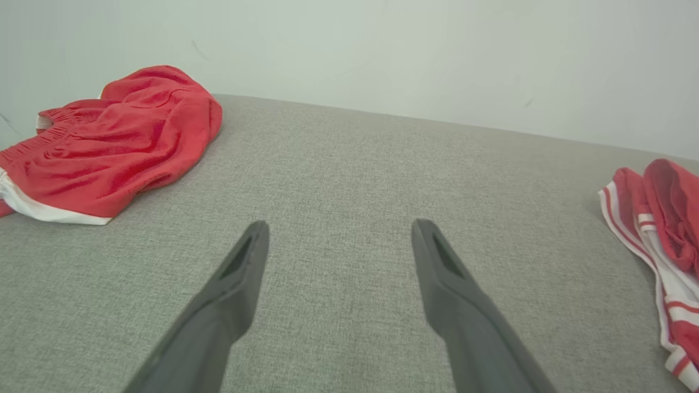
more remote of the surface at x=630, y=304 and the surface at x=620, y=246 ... The surface at x=620, y=246.
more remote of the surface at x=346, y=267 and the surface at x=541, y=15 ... The surface at x=541, y=15.
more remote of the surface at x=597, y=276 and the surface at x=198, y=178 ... The surface at x=198, y=178.
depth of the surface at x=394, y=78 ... 60.7 cm.
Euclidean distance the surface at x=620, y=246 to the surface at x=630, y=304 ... 5.8 cm.
